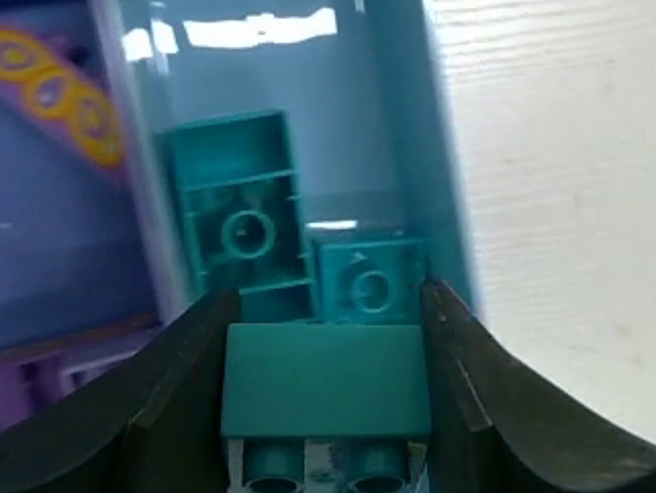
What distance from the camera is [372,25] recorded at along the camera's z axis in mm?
249

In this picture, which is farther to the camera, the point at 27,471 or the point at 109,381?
the point at 109,381

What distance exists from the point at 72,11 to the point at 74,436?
0.588 feet

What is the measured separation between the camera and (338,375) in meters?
0.124

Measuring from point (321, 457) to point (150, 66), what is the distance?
15.9cm

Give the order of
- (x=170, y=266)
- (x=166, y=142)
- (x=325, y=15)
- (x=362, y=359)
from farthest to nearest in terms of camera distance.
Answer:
1. (x=325, y=15)
2. (x=166, y=142)
3. (x=170, y=266)
4. (x=362, y=359)

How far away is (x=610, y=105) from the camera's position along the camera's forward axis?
0.271 metres

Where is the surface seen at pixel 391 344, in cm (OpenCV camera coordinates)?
(1.0, 1.5, 12.6)

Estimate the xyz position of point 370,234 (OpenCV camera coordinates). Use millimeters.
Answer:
(14, -4, 263)

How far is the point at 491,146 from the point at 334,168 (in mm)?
54

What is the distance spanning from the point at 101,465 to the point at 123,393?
0.022 metres

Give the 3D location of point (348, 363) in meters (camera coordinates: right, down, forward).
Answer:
(0.003, 0.018, 0.125)

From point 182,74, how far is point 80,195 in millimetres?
49

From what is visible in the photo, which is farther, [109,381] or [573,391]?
[573,391]

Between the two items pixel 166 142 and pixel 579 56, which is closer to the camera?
pixel 166 142

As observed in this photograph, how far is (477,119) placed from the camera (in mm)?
266

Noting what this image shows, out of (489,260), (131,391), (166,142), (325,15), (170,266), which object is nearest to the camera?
(131,391)

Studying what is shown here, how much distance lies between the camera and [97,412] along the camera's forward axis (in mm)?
90

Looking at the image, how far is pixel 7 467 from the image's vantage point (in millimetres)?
71

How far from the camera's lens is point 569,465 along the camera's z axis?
0.069 m

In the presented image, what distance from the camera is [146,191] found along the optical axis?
0.619 ft

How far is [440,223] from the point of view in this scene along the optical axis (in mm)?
218
